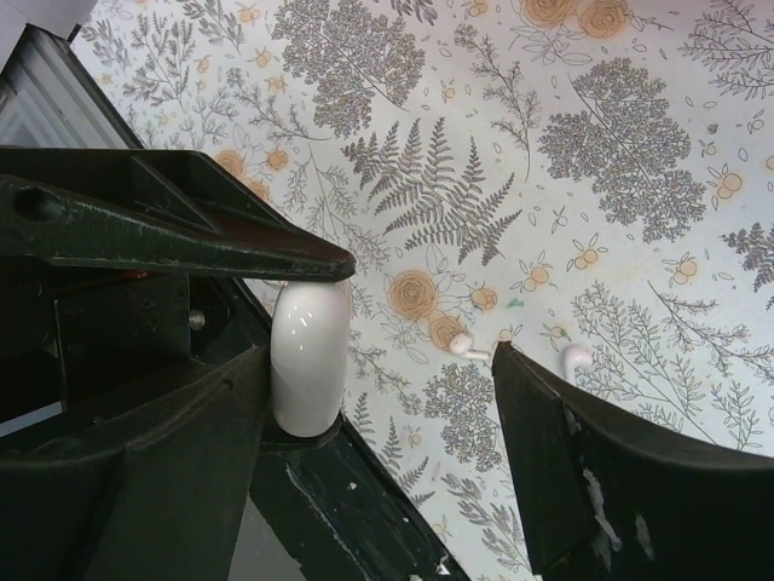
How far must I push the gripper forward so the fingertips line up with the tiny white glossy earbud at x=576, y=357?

About 99 mm

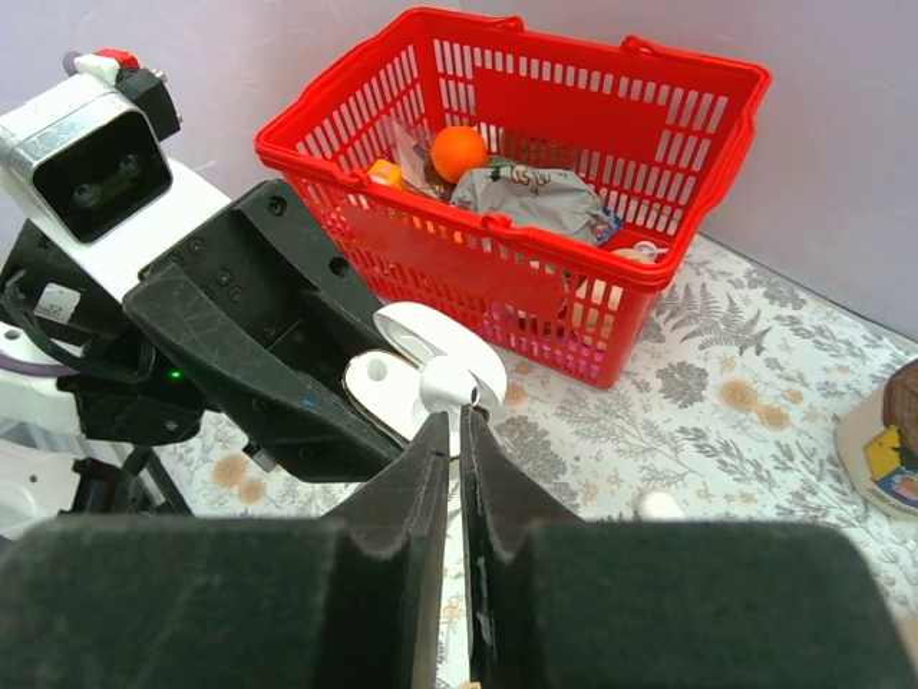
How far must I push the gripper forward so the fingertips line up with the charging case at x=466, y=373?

About 25 mm

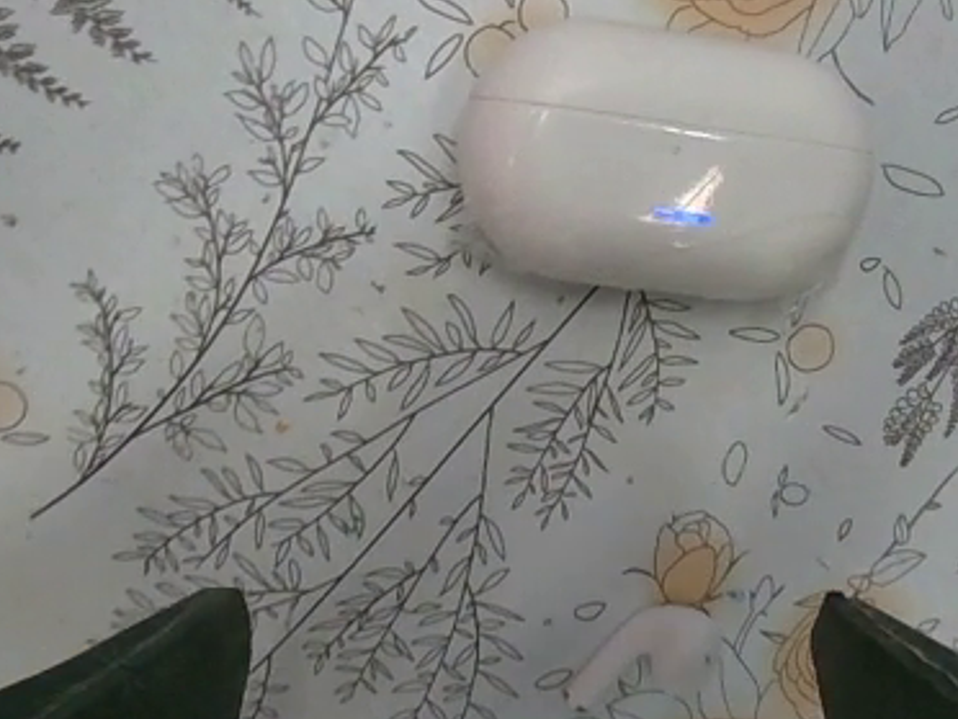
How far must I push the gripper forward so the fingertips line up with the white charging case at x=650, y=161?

About 54 mm

